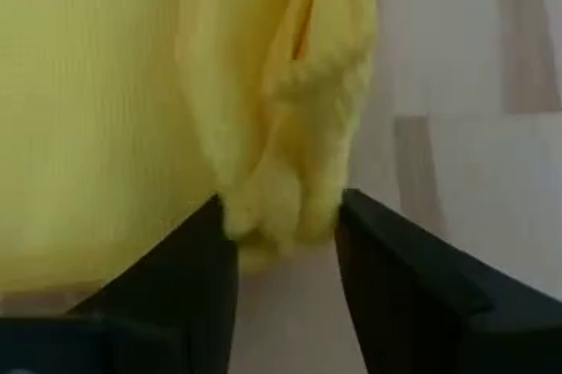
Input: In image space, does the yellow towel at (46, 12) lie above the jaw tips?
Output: Yes.
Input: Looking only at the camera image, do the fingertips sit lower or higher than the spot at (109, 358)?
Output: The fingertips are higher in the camera image.
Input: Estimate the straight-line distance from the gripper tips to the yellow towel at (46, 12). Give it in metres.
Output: My estimate: 0.074 m.
